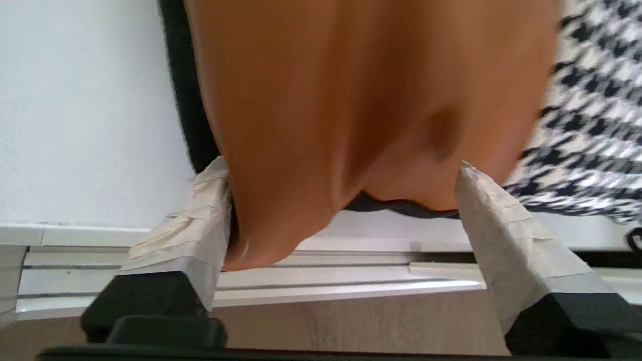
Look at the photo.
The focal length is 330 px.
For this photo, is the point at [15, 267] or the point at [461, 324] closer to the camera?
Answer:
the point at [15, 267]
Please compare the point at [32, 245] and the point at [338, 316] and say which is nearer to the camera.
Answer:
the point at [32, 245]
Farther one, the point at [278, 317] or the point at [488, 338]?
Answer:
the point at [488, 338]
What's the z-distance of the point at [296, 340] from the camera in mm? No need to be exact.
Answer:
roughly 724 mm
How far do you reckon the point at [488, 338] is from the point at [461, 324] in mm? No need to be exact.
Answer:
roughly 144 mm
